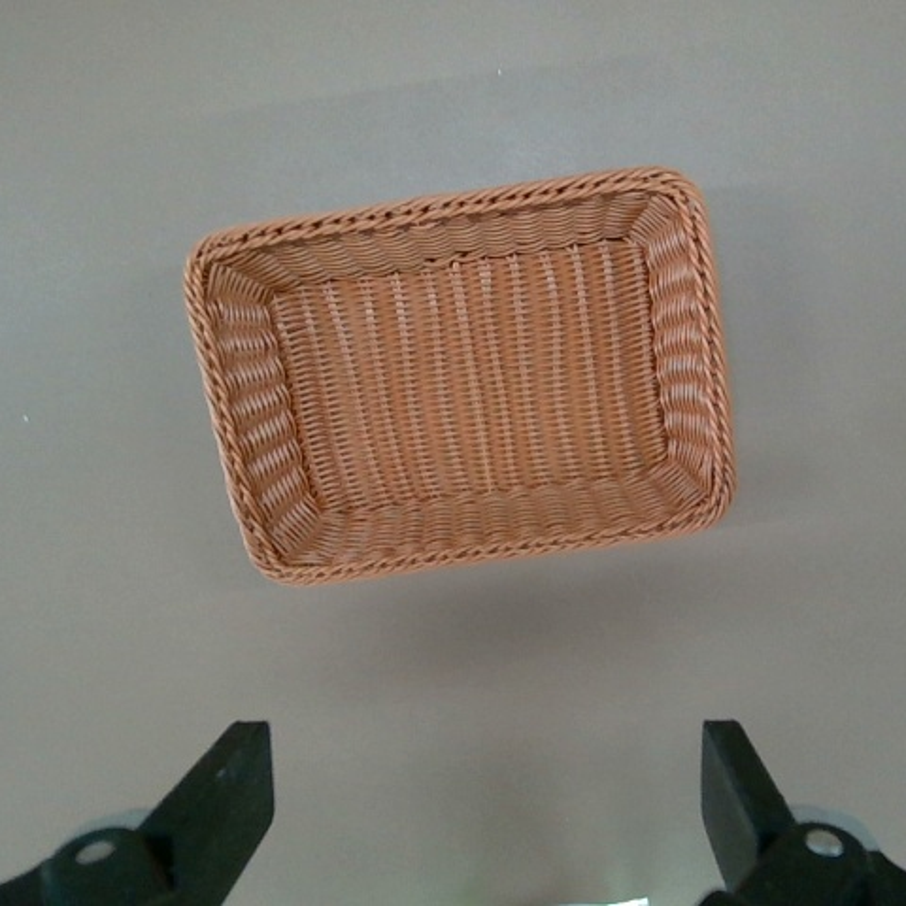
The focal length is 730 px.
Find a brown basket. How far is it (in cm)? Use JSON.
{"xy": [472, 376], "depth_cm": 53.9}
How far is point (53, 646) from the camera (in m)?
0.580
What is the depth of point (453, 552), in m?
0.505
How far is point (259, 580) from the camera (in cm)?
57.1
